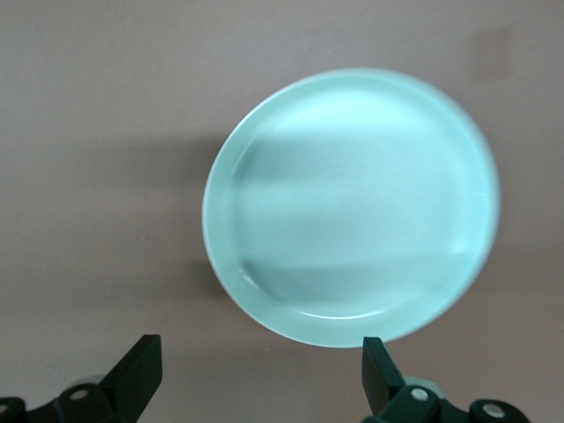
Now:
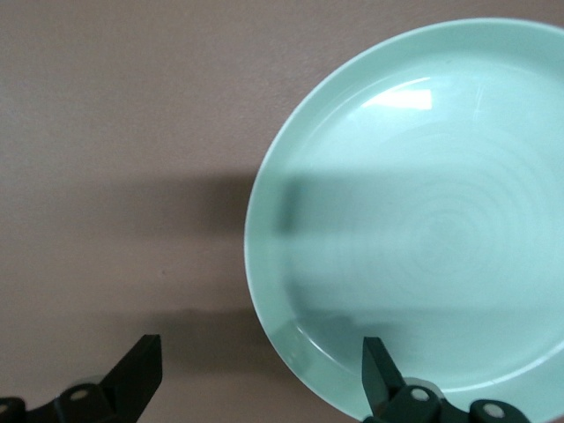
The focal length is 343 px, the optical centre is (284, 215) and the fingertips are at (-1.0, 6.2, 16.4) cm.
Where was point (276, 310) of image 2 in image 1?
[223, 252]
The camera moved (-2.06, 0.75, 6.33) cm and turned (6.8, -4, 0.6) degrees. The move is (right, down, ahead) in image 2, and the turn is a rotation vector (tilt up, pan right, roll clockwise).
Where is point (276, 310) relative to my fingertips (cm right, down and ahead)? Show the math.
Match in image 1: (223, 252)
Lens distortion: small
With the camera's turn undone = (223, 252) rotated by (-6.8, 4, -0.6) degrees = (247, 294)
Disparity in x = 247 - 276 = -29 px
Pixels from centre = 247 - 284 = -37 px
Depth = (focal length * move right - pixels from centre * move ahead) / disparity = (343 * (-2.06) - (-37) * 6.33) / (-29) = (-706.58 - (-234.21)) / (-29) = -472.37 / (-29) = 16.3 cm
Right of the camera = (x - centre x) * depth / focal length = (276 - 284) * 16.3 / 343 = -0.4 cm
Down from the camera = (y - centre y) * depth / focal length = (310 - 215) * 16.3 / 343 = 4.5 cm
From the fingertips = (right, down, depth) - fingertips = (-0.4, 4.5, 16.3) - (-1.0, 6.2, 16.4) = (0.6, -1.7, -0.1) cm
Would the fingertips close on that exact spot? maybe
